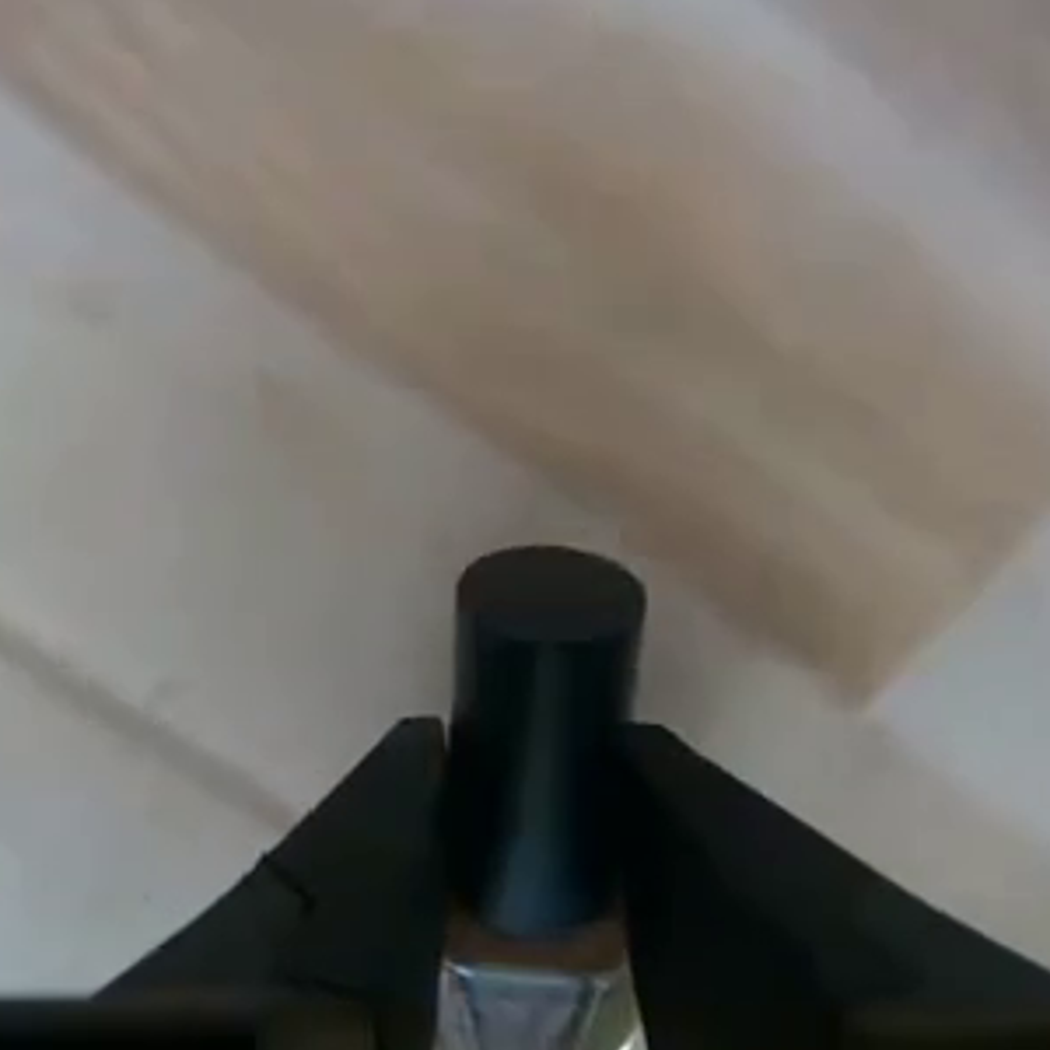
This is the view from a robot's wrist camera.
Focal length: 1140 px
Reading the image from its top edge downward, does the dark cap near column 551, row 603 come after the small nail polish bottle near column 537, row 985? No.
If you read the image row by row starting at the top edge, which of the dark cap near column 551, row 603 or the small nail polish bottle near column 537, row 985 comes up first? The dark cap.
